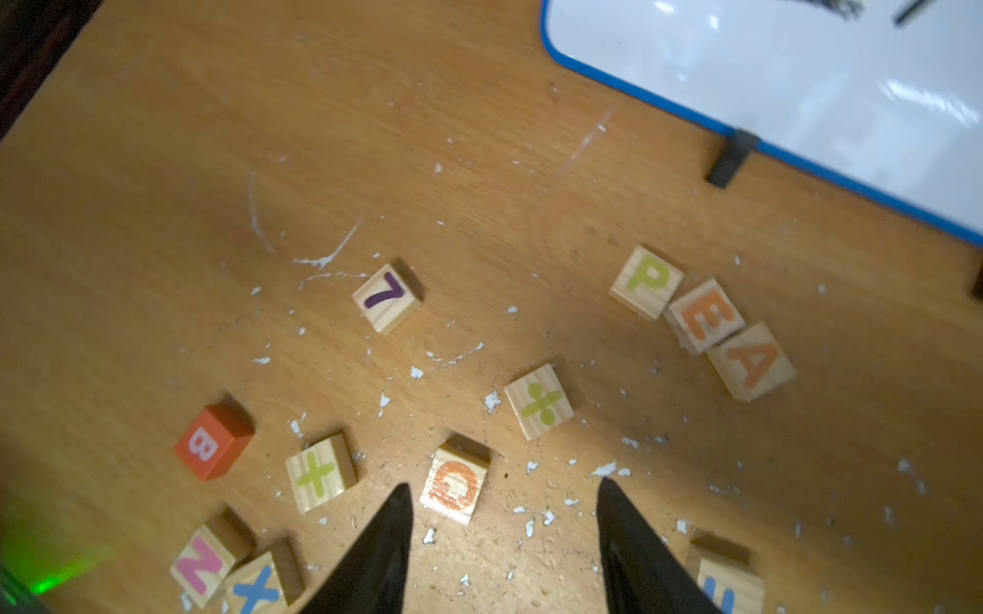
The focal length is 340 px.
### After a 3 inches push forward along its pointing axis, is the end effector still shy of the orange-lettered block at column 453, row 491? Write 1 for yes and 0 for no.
0

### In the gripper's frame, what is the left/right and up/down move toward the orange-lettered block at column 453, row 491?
left: 0.8 inches and down: 3.1 inches

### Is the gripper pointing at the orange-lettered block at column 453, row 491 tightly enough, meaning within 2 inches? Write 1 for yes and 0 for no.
0

